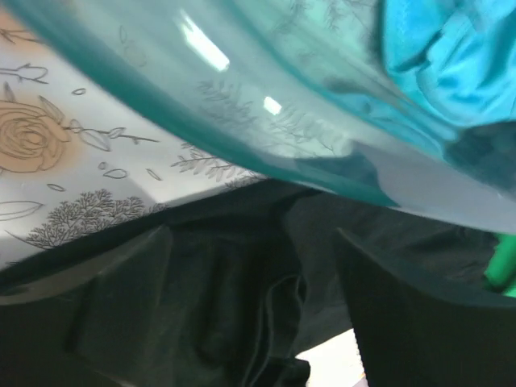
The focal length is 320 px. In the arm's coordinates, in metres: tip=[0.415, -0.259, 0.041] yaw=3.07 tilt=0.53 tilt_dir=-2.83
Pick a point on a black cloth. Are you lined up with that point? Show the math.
Black cloth: at (246, 294)
Spot straight below the gripper: (230, 209)
Error right in the image: about 0.004 m
Error up in the image: about -0.065 m
Image right, in the arm's axes = (cos(yaw), sin(yaw)) = (cos(3.07), sin(3.07)) = (-0.997, 0.072)
Image up, in the arm's axes = (-sin(yaw), cos(yaw)) = (-0.072, -0.997)
Move = error right * image right + error up * image up = 0.004 * (-0.997, 0.072) + (-0.065) * (-0.072, -0.997) = (0.001, 0.065) m
New position = tip + move = (0.415, -0.259) + (0.001, 0.065) = (0.416, -0.194) m
Distance to move = sqrt(0.001^2 + 0.065^2) = 0.065 m
Lined up (within 0.02 m)? 0.065 >= 0.02, so no
